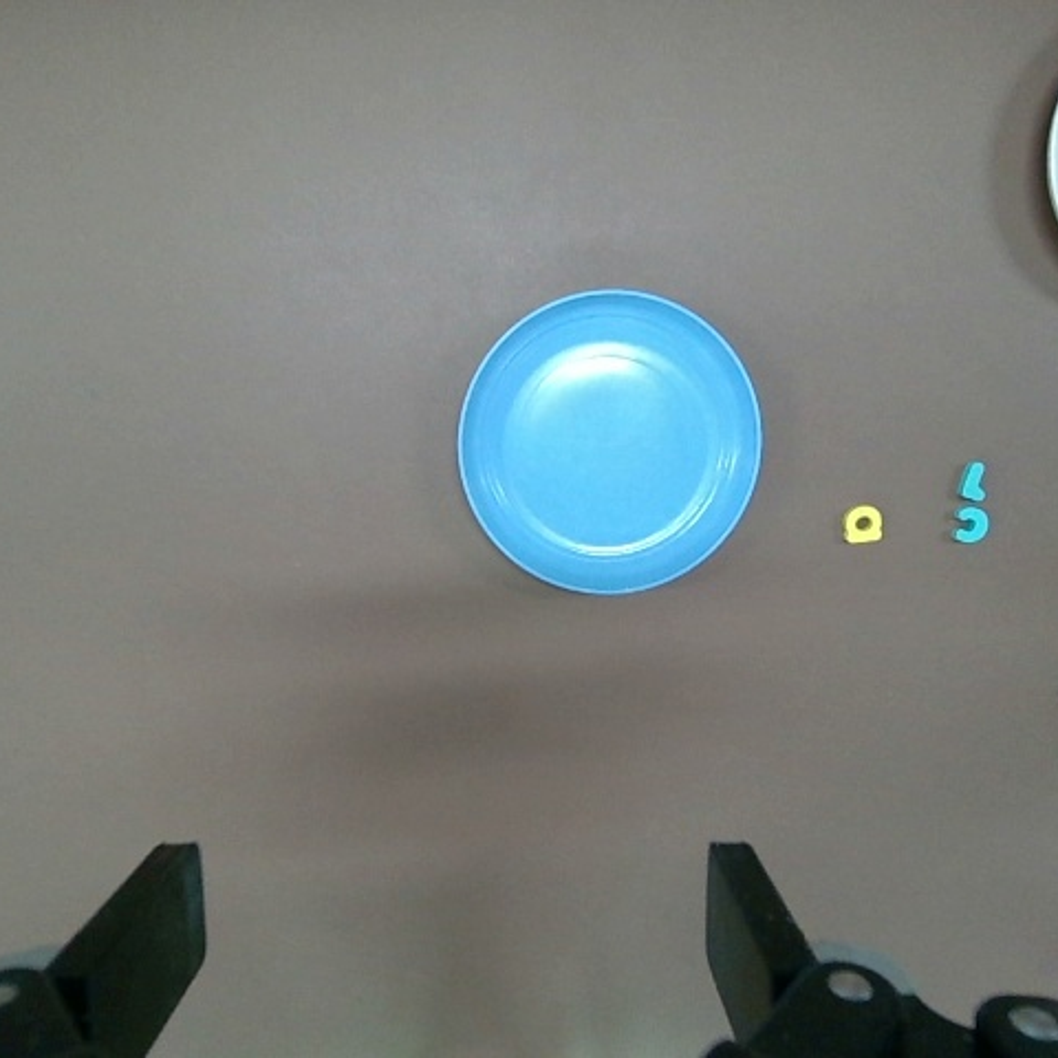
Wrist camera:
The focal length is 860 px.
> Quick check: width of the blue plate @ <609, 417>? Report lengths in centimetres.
~19.7 cm.
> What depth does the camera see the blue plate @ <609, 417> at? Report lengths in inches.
~22.3 in.
